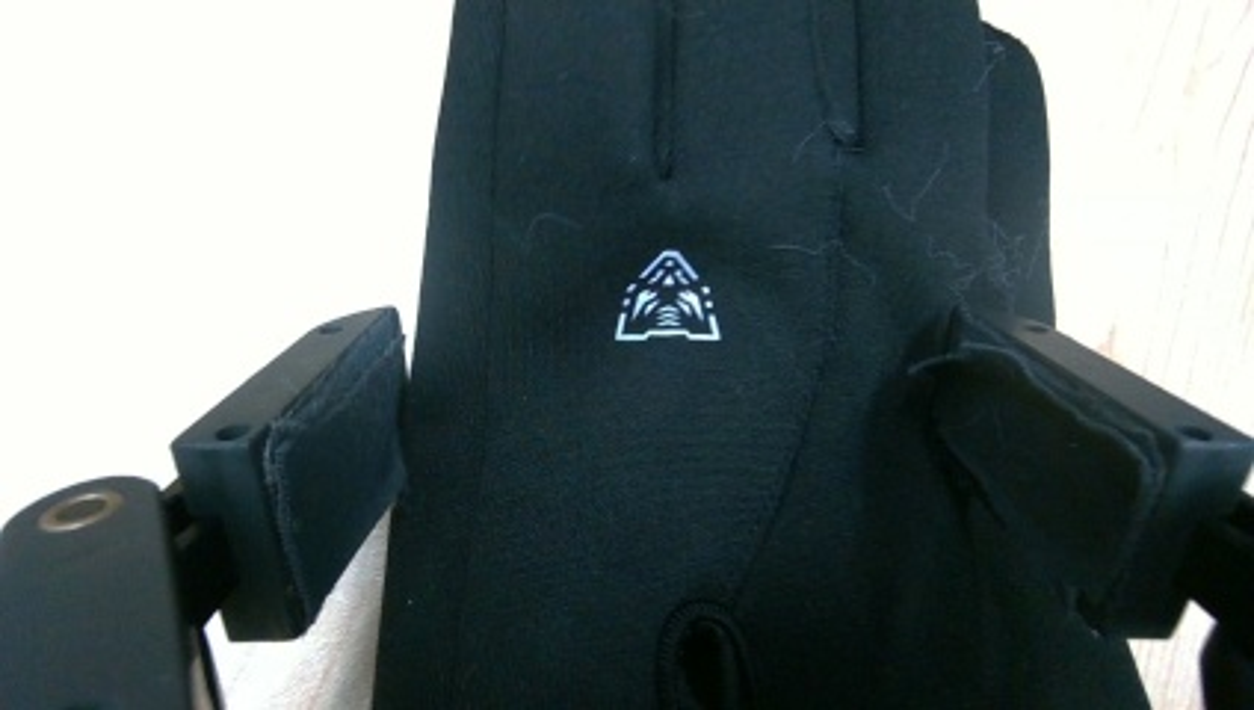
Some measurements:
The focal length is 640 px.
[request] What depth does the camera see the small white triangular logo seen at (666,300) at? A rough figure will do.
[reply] 10 cm
